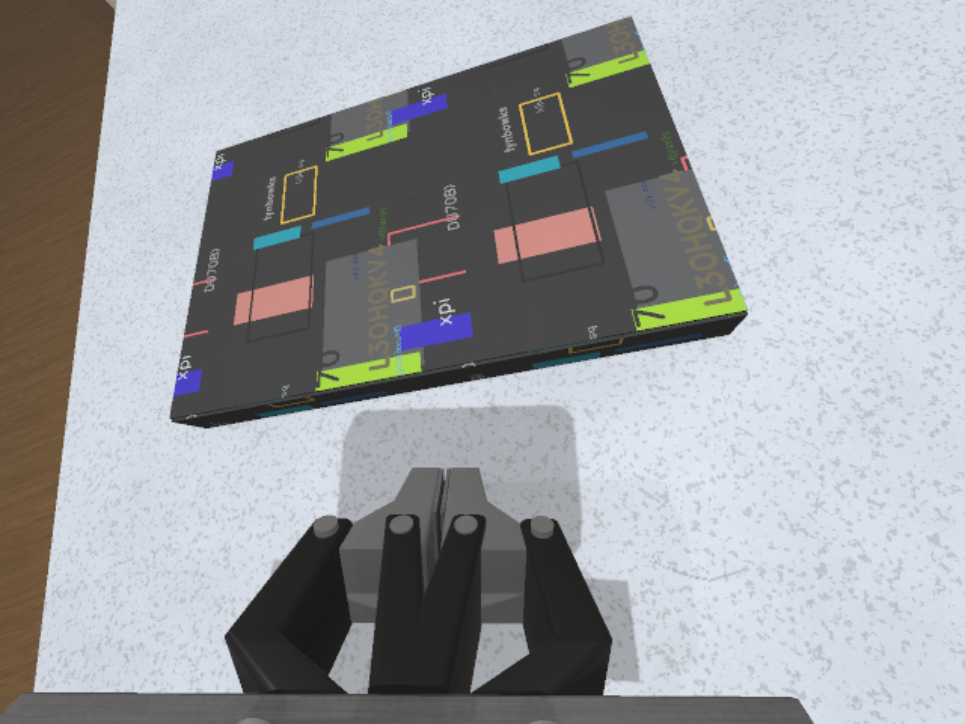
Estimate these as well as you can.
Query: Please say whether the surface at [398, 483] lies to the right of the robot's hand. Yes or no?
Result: no
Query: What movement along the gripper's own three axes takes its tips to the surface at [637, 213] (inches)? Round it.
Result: right 2 in; up 3 in; forward 2 in
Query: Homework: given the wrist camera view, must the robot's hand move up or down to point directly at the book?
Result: up
